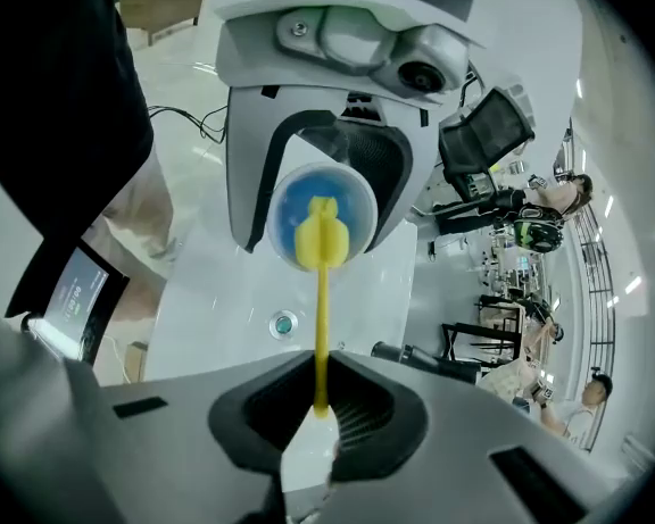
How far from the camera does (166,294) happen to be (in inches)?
6.15

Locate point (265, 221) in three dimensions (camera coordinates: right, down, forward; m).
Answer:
(-0.036, -0.024, 0.096)

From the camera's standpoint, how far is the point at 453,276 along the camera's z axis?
68.73 inches

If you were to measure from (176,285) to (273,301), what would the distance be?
5.02 inches

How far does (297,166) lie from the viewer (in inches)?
10.16

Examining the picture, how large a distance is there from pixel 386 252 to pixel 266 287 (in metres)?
0.237

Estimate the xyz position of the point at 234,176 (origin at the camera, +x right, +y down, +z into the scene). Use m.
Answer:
(-0.044, -0.041, 0.072)

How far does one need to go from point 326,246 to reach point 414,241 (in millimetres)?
338

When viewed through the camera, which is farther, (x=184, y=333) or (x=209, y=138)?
(x=209, y=138)

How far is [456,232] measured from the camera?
59.75 inches

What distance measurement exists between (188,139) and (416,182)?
1.346 metres

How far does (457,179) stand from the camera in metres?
0.929

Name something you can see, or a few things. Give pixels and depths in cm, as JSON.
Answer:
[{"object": "drain", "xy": [283, 322], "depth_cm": 23.6}]

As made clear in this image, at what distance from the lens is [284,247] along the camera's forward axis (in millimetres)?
126

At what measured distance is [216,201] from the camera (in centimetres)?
19.4

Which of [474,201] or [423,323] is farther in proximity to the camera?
[423,323]

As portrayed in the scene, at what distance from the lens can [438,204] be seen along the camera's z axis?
5.586ft

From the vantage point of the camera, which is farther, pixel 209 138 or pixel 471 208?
pixel 471 208
